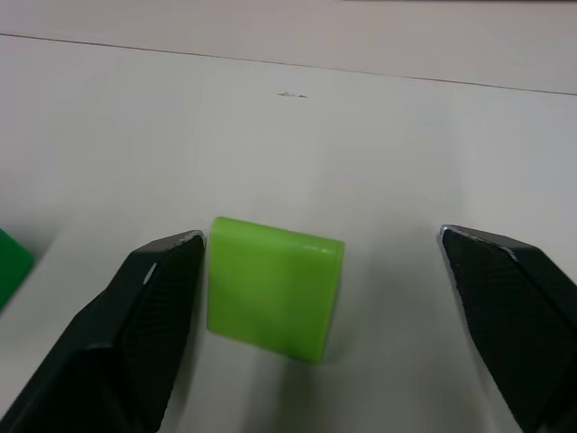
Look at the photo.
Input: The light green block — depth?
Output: Approximately 79 mm.
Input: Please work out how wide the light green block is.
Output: 30 mm or so.
